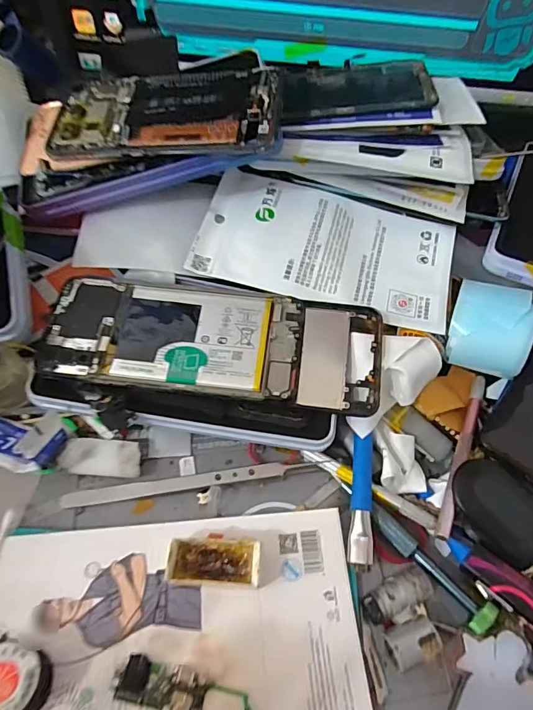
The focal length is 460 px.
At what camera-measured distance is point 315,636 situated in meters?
0.23

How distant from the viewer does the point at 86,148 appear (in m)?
0.32

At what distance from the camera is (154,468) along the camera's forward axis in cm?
28.3

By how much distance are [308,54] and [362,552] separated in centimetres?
36.2

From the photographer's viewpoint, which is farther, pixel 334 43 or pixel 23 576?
pixel 334 43

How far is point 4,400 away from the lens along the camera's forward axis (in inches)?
11.30

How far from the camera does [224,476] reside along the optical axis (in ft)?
0.89

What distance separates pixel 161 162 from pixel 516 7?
11.11 inches

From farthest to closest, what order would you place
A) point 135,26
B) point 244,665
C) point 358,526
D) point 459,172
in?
point 135,26
point 459,172
point 358,526
point 244,665

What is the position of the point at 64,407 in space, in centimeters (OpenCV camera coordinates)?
(-12.4, 3.2, 27.9)

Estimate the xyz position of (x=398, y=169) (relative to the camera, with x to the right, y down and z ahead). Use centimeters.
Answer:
(9.2, -12.9, 31.7)

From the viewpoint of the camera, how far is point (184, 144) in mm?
302

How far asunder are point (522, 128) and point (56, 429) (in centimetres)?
45.2

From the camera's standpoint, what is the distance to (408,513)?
0.863ft

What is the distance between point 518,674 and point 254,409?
0.19 m

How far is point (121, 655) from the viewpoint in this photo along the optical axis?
22.1 cm

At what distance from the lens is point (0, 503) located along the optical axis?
26.0 cm

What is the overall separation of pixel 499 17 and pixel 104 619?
0.47m

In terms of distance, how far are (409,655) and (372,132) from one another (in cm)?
32.0

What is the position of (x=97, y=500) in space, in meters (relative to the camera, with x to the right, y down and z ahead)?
(-0.100, 0.086, 0.269)

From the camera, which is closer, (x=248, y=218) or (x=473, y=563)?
(x=473, y=563)

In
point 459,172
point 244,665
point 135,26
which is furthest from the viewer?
point 135,26
